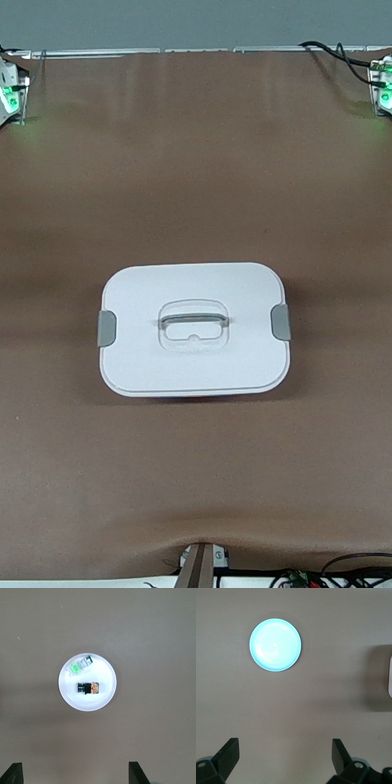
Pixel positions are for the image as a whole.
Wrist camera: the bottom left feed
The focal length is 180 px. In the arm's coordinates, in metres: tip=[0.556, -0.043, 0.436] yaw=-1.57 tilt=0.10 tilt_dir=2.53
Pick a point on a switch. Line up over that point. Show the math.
Switch: at (88, 687)
Spot straight below the gripper: (90, 692)
Gap right in the image ≈ -0.006 m
Gap up in the image ≈ 0.018 m
Image right, in the arm's axes = (cos(yaw), sin(yaw)) = (cos(-1.57), sin(-1.57)) = (0.001, -1.000)
Image up, in the arm's axes = (-sin(yaw), cos(yaw)) = (1.000, 0.001)
Move = gap right × image right + gap up × image up = -0.006 × (0.001, -1.000) + 0.018 × (1.000, 0.001) = (0.018, 0.006) m
Target = tip + move = (0.556, -0.043) + (0.018, 0.006) = (0.574, -0.037) m
Distance to move = √(0.018² + 0.006²) = 0.019 m
Lined up before the move (within 0.02 m)? 0.019 < 0.02, so yes
